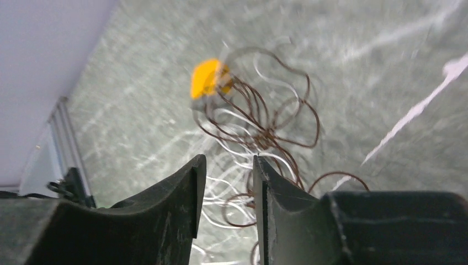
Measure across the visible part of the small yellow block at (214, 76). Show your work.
True span ≈ 4.3 cm
Opposite edges: (191, 81), (228, 74)
Span in the image = √((228 − 191)² + (81 − 74)²) = 38 px
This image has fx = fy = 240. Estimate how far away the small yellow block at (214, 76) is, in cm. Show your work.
Distance from the camera = focal length × true span / span in the image = 240 × 4.3 / 38 = 27.2 cm
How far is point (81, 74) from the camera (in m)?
0.505
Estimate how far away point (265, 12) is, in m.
0.255
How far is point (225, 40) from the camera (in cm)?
28.1
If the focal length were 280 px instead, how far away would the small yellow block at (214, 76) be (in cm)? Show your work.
Distance from the camera = focal length × true span / span in the image = 280 × 4.3 / 38 = 31.7 cm
